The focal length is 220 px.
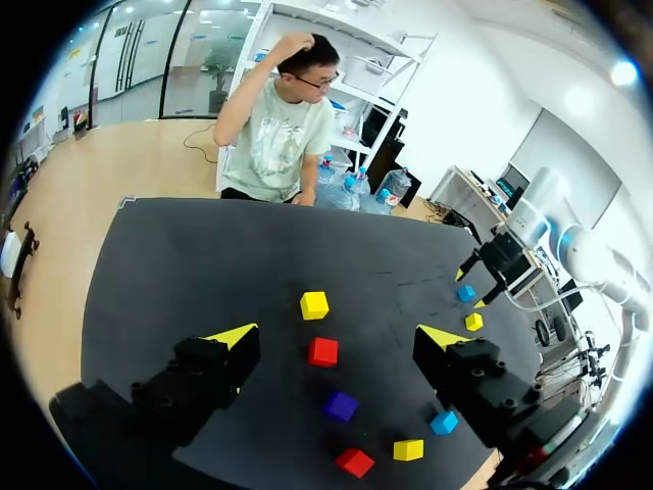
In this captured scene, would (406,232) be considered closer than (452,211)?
Yes

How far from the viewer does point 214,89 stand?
2.06 m

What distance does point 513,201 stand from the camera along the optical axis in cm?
208.5

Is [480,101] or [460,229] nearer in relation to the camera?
[460,229]

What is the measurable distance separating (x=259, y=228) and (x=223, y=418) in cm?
31.4

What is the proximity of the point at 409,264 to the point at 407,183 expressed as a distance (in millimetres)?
1809

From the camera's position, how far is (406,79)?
5.431 ft

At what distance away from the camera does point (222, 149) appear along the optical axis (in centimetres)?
119.4

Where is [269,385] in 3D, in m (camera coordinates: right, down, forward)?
(-0.081, 0.164, 0.214)

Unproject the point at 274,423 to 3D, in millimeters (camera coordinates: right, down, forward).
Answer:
(-72, 203, 182)

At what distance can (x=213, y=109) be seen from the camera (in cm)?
229.5

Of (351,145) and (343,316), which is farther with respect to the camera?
(351,145)

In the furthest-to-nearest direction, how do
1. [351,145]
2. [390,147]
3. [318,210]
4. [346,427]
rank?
1. [390,147]
2. [351,145]
3. [318,210]
4. [346,427]

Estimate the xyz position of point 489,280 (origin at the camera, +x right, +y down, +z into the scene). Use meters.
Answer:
(0.555, 0.111, 0.632)

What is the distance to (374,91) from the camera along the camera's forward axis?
3.910ft

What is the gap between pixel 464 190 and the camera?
290.9cm

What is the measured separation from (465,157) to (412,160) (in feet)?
2.93

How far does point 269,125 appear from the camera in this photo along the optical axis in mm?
584

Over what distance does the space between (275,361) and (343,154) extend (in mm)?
1831

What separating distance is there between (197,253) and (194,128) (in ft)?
9.58

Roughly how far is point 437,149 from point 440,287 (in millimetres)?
2559

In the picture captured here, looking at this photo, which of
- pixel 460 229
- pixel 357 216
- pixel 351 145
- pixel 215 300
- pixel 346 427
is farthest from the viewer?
pixel 351 145

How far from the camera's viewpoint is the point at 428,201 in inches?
115.53
